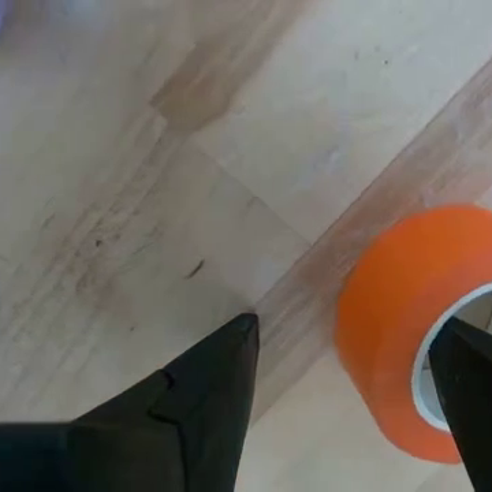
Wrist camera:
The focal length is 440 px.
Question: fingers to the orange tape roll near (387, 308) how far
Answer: 0.020 meters.

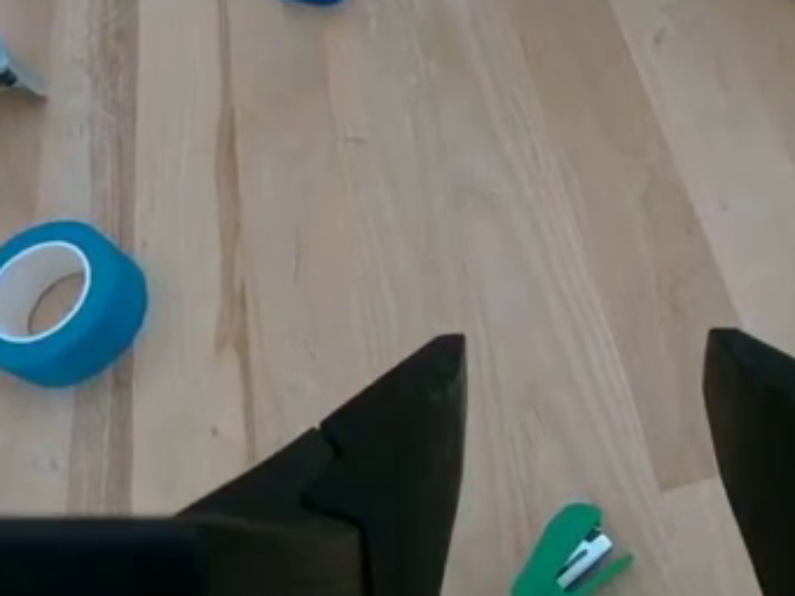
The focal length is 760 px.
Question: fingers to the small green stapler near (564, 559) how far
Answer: 0.157 meters.

